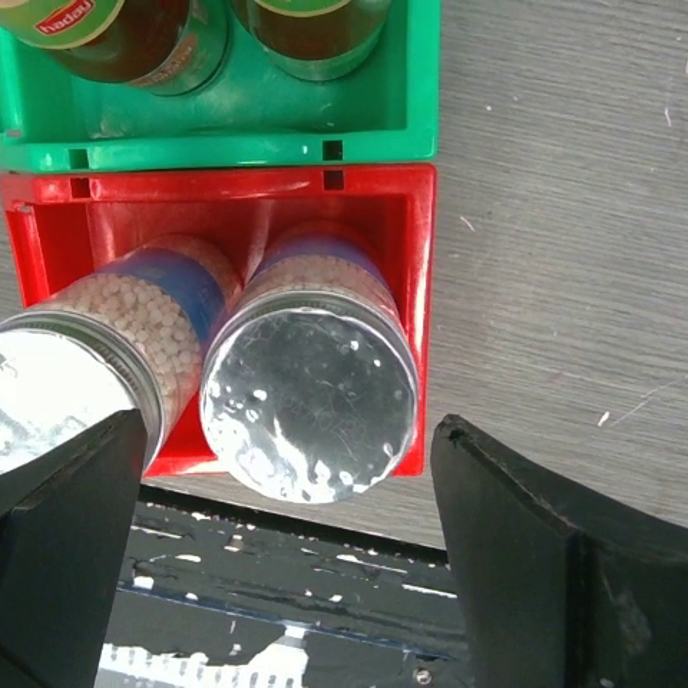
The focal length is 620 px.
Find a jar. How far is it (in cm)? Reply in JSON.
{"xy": [308, 380], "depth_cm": 15.6}
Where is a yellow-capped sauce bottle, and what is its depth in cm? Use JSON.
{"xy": [144, 43], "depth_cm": 17.8}
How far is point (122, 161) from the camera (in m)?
0.215
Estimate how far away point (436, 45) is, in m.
0.197
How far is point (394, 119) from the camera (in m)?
0.218
